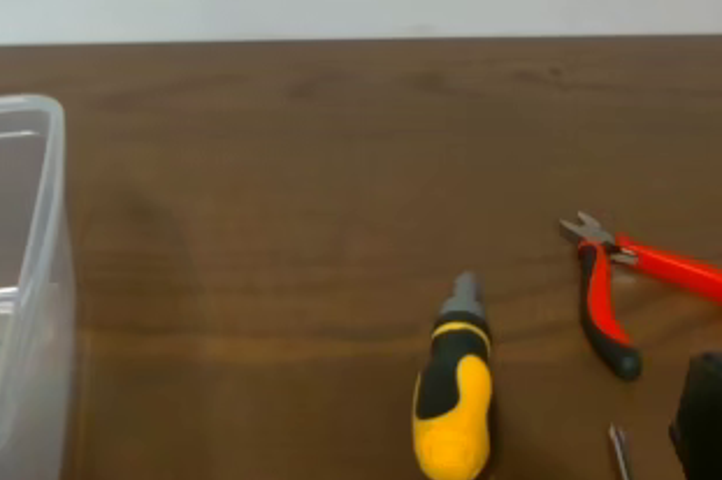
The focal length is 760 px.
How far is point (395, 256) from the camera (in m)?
0.382
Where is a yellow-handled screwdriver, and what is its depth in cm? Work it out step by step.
Pixel: (453, 383)
Opposite edges: (419, 379), (491, 379)
Apparent span = 491 − 419 = 72 px
True span ≈ 2.6 cm
Depth = focal length × true span / apparent span = 760 × 2.6 / 72 = 27.4 cm
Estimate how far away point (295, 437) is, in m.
0.289
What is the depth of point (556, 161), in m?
0.456
